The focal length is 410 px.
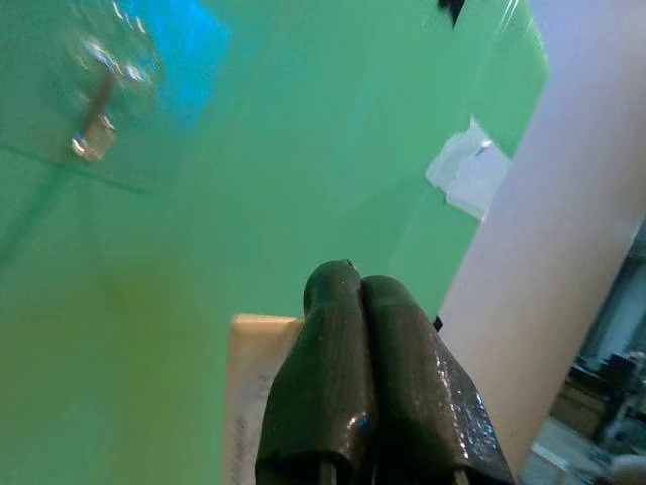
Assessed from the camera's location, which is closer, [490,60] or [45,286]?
[45,286]

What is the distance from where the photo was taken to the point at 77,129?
0.104 metres

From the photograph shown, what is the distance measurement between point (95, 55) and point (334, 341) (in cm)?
9.4

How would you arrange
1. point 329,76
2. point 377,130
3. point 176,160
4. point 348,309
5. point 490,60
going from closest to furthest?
point 348,309
point 176,160
point 329,76
point 377,130
point 490,60

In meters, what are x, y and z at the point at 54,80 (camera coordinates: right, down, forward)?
(-0.066, -0.039, 0.098)

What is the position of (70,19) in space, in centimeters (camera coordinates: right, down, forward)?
(-6.1, -5.2, 9.7)

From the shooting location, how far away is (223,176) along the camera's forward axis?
136mm

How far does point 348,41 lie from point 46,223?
0.118m

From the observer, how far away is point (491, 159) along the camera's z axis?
266 millimetres

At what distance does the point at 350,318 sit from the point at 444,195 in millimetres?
186

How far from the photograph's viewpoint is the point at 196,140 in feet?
0.414

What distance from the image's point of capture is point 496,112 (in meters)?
0.249

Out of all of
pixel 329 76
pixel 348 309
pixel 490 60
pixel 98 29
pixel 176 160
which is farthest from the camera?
pixel 490 60

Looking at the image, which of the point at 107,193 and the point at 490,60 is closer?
the point at 107,193

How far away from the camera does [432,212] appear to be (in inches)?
9.36

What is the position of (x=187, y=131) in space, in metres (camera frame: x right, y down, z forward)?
(-0.042, -0.033, 0.124)

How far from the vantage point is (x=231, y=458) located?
11.2 cm

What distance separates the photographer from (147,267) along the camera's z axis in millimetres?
128

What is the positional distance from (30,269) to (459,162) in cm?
21.2

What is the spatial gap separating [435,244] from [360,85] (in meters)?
0.121

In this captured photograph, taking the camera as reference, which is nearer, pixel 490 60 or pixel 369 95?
pixel 369 95

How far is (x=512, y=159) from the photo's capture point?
28.6cm

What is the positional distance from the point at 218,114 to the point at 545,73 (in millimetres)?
248
